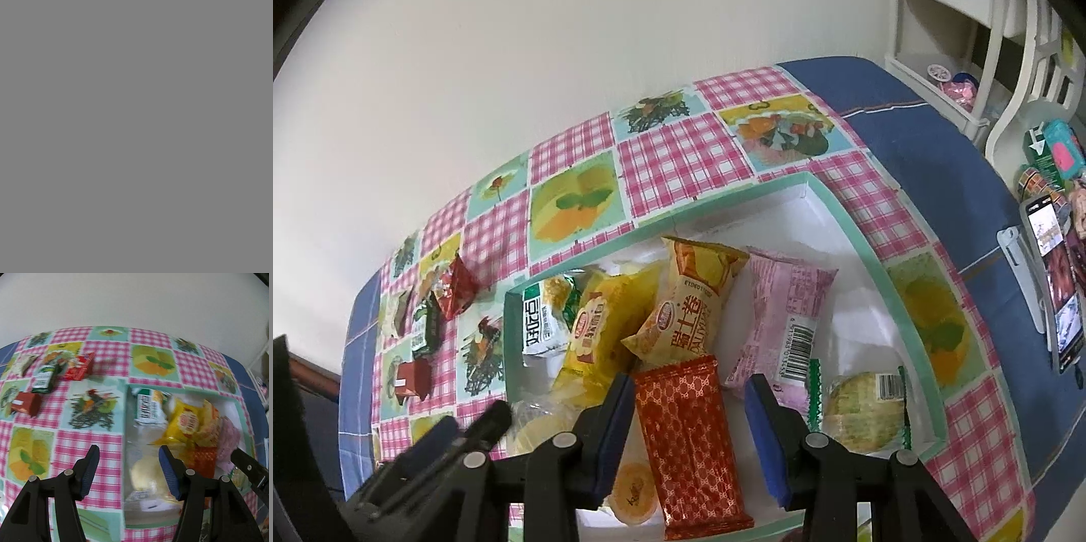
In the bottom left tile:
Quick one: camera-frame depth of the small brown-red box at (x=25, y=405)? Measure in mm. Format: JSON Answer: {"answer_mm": 180}
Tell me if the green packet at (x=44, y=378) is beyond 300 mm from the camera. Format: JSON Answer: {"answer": false}
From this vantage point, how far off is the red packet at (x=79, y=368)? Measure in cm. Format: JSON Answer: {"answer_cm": 21.5}
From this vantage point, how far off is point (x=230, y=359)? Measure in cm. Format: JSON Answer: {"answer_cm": 41.3}
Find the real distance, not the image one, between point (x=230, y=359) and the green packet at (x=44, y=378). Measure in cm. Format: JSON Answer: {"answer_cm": 65.8}
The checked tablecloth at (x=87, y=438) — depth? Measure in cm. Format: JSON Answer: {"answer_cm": 19.7}
